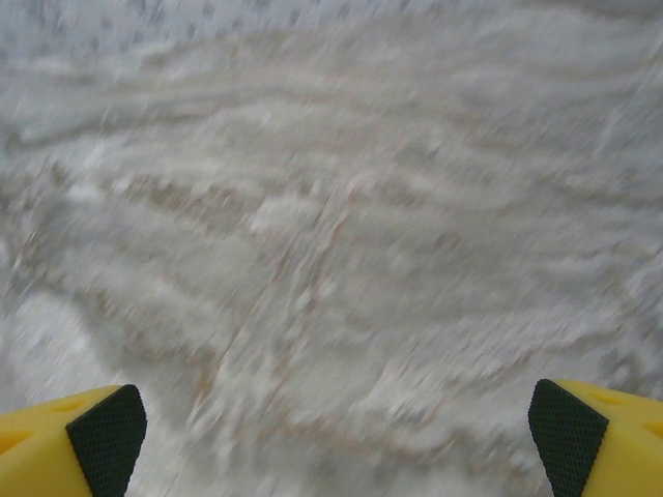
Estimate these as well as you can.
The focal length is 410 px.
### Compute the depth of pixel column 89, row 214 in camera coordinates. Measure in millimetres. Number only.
326

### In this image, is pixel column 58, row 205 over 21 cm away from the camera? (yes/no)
Yes.

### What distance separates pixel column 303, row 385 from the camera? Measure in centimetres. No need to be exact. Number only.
24

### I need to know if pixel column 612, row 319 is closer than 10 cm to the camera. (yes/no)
No.

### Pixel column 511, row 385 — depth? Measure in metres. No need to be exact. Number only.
0.22

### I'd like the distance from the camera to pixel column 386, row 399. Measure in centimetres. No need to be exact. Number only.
23

